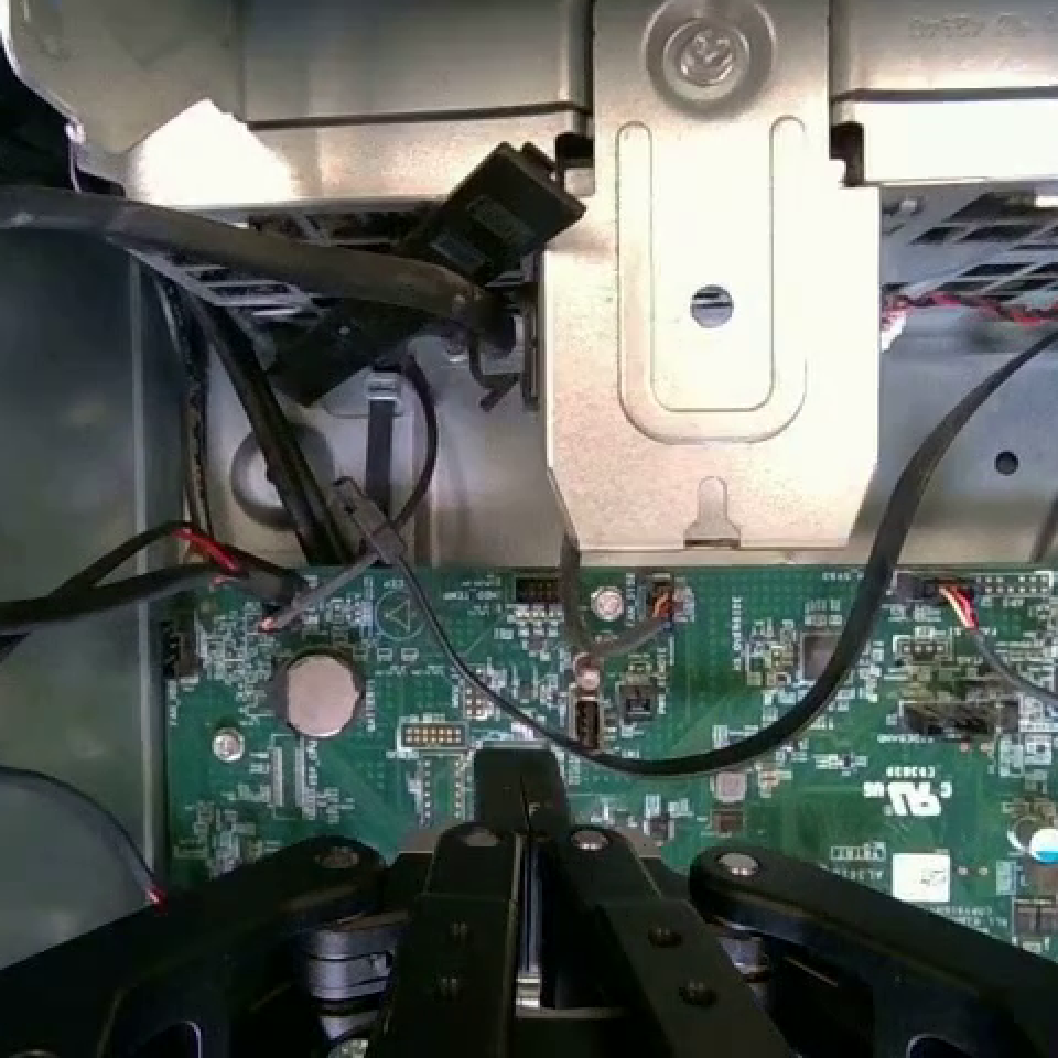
Viewing this image upside down (turned, not mirrored), which side of the metal bracket is the coin battery at (322, 691) on, right or left? Return JSON. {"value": "right"}
Discarding the one that sits lower in the picture, which of the coin battery at (322, 691) or the metal bracket is kept? Return JSON. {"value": "the metal bracket"}
To make space for a caption beside the metal bracket, away from the coin battery at (322, 691), should the image be padded on the left or right edge? Return JSON. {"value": "right"}
Suppose a lens blur is added that grows stronger with distance from the camera. Which of the coin battery at (322, 691) or the metal bracket would be less blurred? Return JSON. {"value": "the metal bracket"}
Would the coin battery at (322, 691) need a longer hook than the metal bracket to pull it in to the camera? Return JSON. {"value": "yes"}
